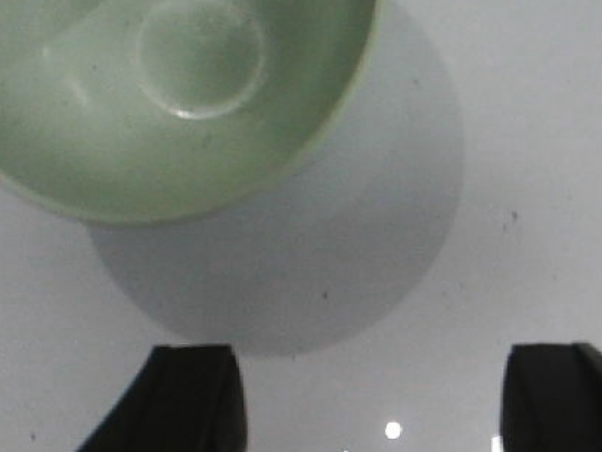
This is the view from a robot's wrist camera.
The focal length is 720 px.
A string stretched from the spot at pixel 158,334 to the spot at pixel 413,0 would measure 147 millimeters.
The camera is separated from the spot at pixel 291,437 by 247 millimeters.
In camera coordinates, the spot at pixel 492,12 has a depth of 248 millimeters.
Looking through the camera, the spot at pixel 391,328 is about 244 millimeters away.
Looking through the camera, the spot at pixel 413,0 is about 253 millimeters away.
